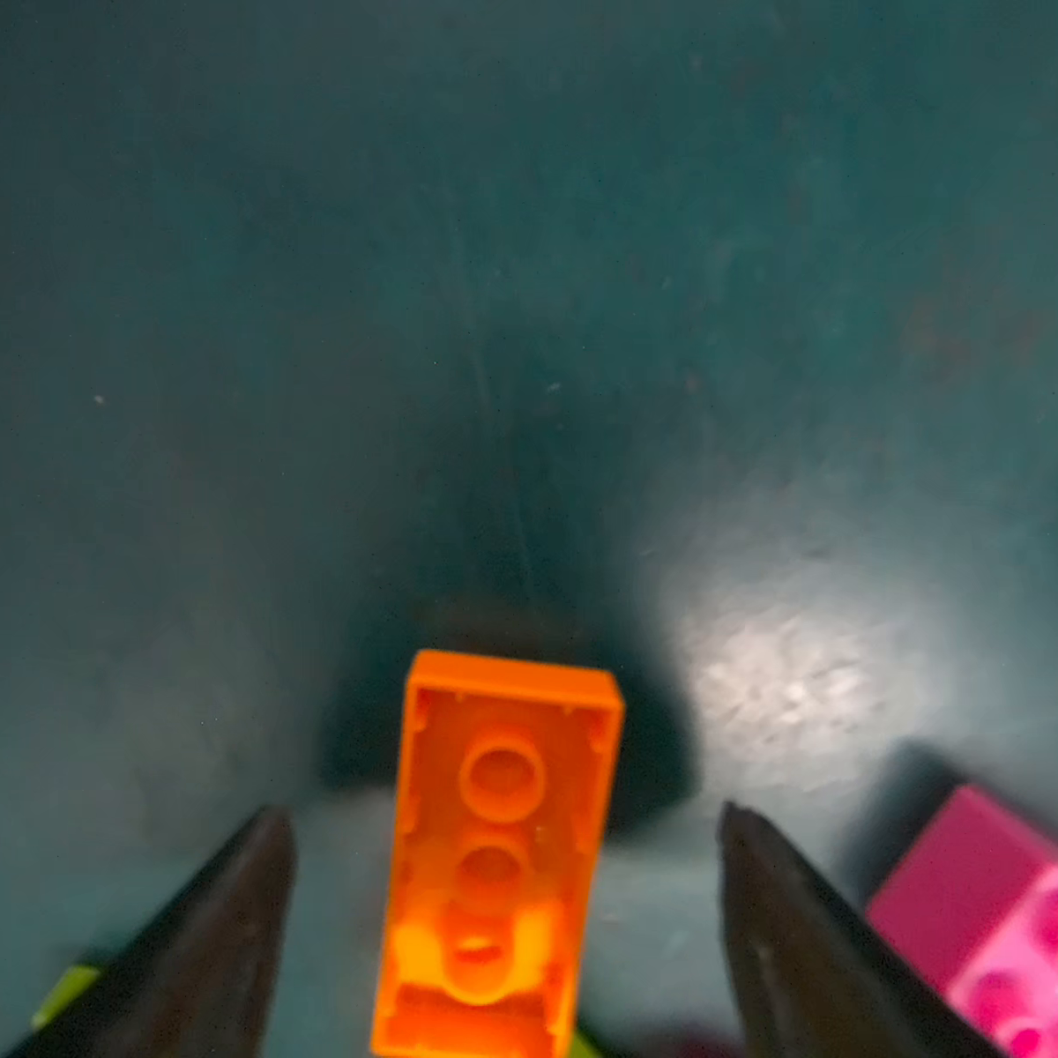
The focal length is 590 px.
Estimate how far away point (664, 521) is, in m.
0.09
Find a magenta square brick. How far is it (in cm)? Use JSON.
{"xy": [1027, 923], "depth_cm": 8.7}
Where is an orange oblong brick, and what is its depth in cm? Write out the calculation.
Location: (498, 852)
Edge pixels: (392, 852), (593, 871)
Apparent size = √((593 - 392)² + (871 - 852)²) = 202 px
True size ≈ 3.0 cm
Distance from the camera = focal length · true size / apparent size = 590 · 3.0 / 202 = 8.8 cm
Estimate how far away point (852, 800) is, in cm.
10.2
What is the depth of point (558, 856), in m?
0.09
